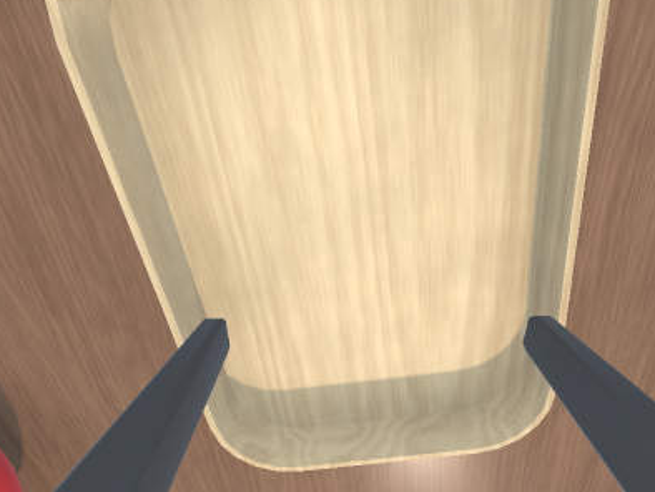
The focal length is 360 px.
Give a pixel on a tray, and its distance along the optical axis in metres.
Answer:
(348, 175), 0.171 metres

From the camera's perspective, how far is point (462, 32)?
14.8 centimetres

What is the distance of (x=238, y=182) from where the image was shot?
174mm

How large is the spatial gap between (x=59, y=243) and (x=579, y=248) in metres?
0.270

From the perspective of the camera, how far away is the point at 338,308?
0.196 m

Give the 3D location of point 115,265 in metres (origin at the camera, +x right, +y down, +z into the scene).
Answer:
(-0.111, 0.010, 0.197)

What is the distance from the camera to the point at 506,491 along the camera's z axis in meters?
0.249

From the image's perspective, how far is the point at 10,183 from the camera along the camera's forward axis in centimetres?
18.4

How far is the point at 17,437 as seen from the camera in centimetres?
24.6

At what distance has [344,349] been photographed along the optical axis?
0.675 feet

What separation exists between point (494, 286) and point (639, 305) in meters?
0.087

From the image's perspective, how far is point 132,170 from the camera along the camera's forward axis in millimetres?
156

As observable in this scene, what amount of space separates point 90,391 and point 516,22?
0.300m

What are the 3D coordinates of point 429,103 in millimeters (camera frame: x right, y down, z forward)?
(45, -62, 158)

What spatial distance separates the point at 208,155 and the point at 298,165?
0.041 metres
